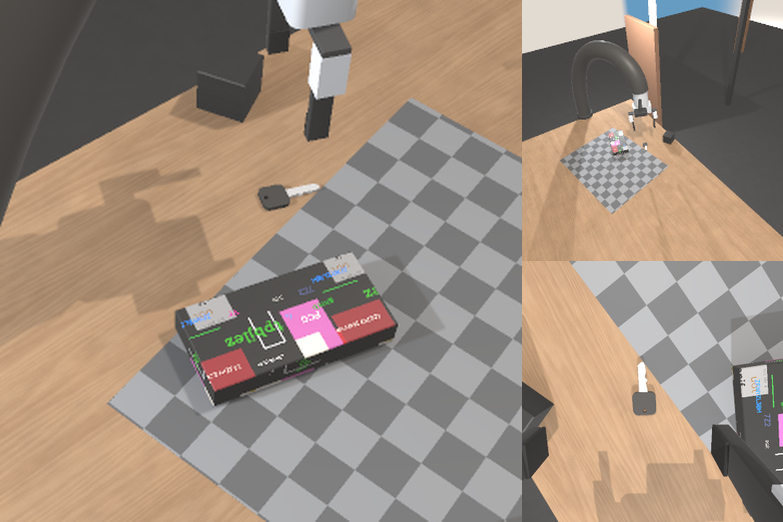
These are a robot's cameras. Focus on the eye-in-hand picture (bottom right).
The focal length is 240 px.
- How far ahead of the fingertips is the key seen at column 643, row 395, measured along the gripper's pointing direction? Use cm. A rough figure will do.
= 11
